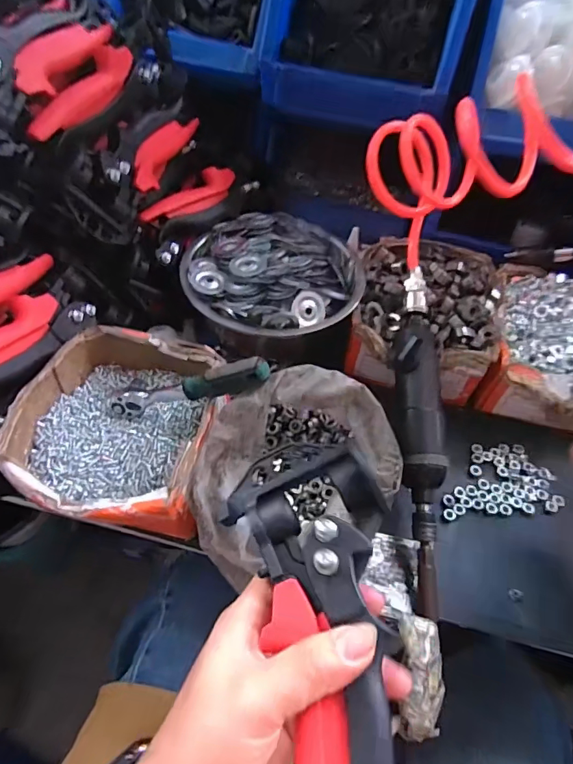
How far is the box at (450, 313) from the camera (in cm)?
47.7
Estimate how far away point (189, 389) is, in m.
0.356
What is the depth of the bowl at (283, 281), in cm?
48.1
